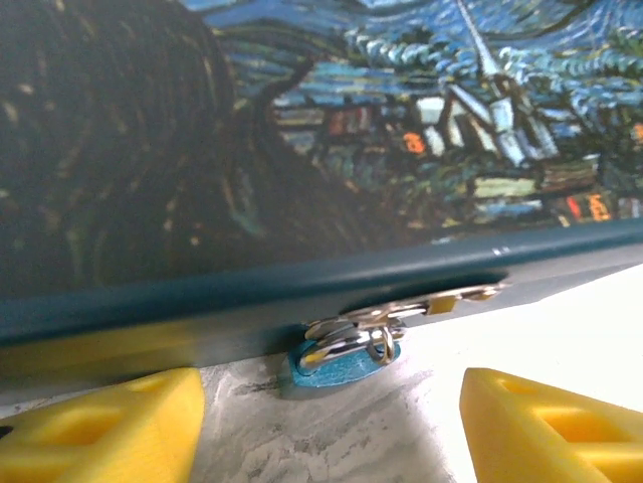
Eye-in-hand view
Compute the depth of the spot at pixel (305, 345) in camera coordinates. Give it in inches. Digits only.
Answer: 3
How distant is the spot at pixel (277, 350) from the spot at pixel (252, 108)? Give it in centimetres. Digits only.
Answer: 7
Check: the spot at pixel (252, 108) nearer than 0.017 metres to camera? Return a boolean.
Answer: false
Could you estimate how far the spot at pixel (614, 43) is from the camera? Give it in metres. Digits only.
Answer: 0.06
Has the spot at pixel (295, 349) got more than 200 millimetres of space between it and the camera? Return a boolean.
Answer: false
